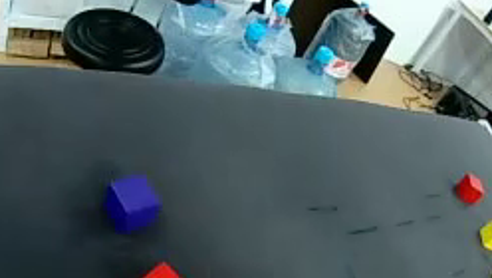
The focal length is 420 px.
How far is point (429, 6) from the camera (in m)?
2.501
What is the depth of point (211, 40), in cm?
133.5
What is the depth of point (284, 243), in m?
0.375
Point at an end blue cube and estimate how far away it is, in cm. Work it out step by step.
Location: (133, 205)
Endpoints: (119, 178), (142, 225)
Apparent size = √((142 - 119)² + (225 - 178)²) = 52 px
Actual size ≈ 3.9 cm
Depth = focal length · actual size / apparent size = 420 · 3.9 / 52 = 31.5 cm
